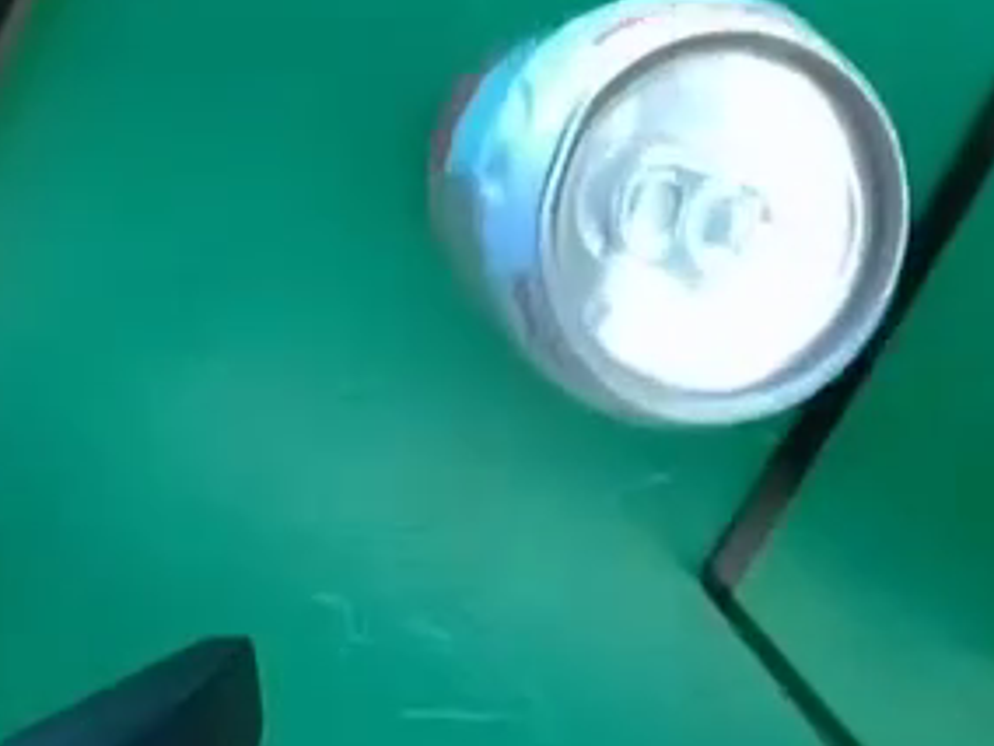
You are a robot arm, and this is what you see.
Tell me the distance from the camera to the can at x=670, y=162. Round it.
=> Somewhere near 15 centimeters.
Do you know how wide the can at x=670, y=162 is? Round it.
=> Maybe 6 centimeters.
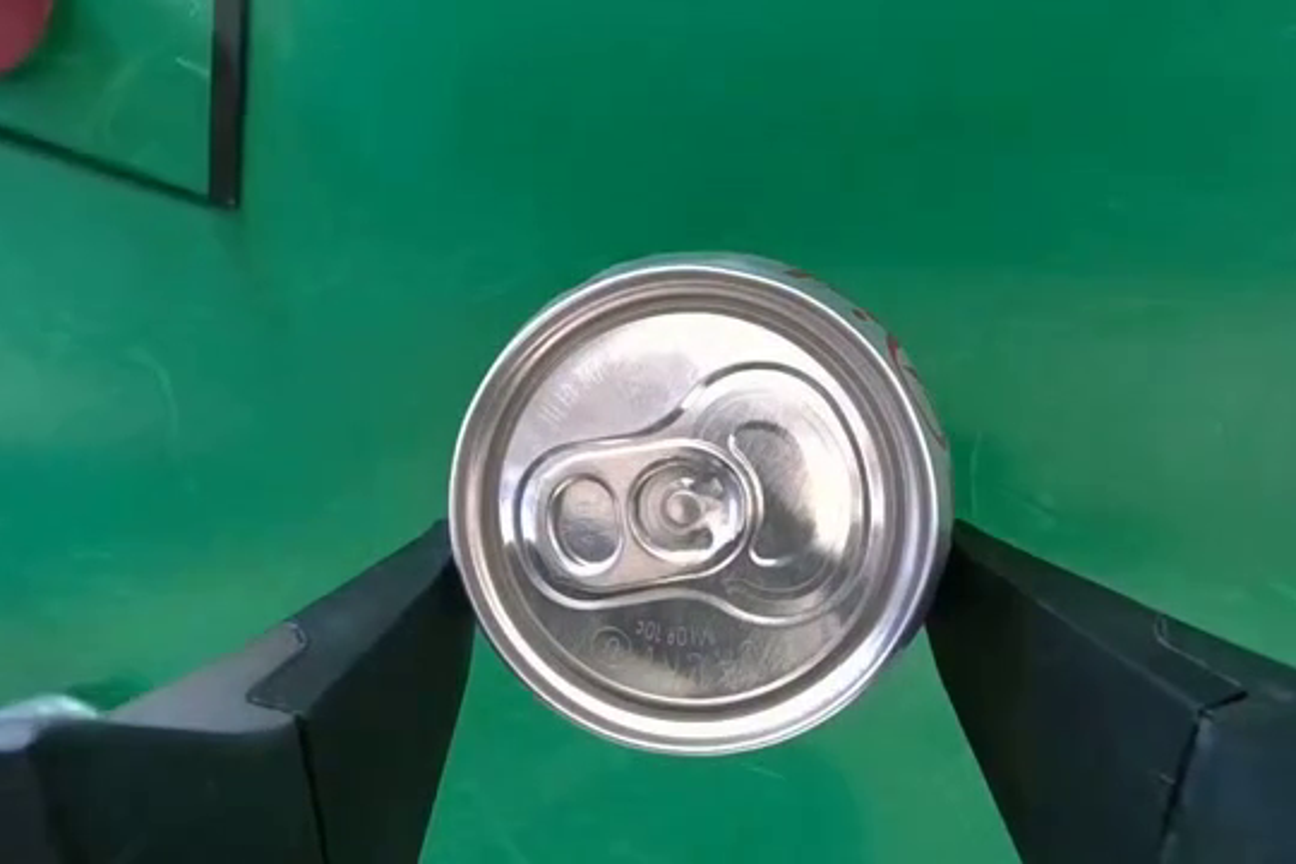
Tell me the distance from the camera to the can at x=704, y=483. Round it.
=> Somewhere near 9 centimeters.
